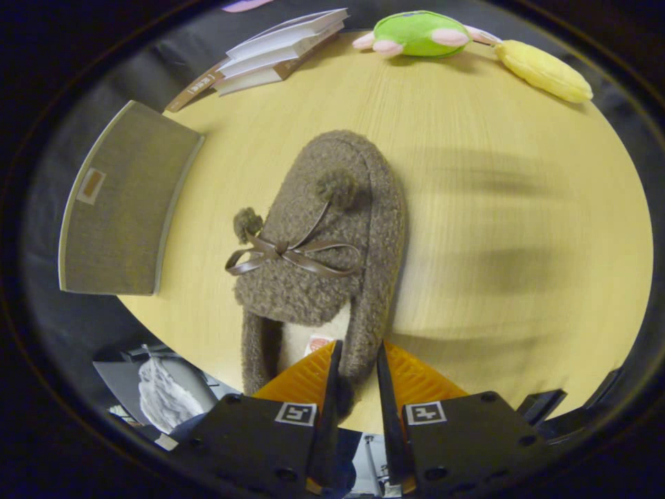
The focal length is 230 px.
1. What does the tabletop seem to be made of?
Light-coloured wood
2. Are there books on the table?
Yes, near the far edge
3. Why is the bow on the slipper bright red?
The bow on the slipper is actually brown, not bright red.
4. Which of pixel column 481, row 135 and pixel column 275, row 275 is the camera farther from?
pixel column 481, row 135
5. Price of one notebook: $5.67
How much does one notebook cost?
$5.67
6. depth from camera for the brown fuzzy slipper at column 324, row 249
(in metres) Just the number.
0.124
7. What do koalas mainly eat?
Koalas mainly eat eucalyptus leaves.
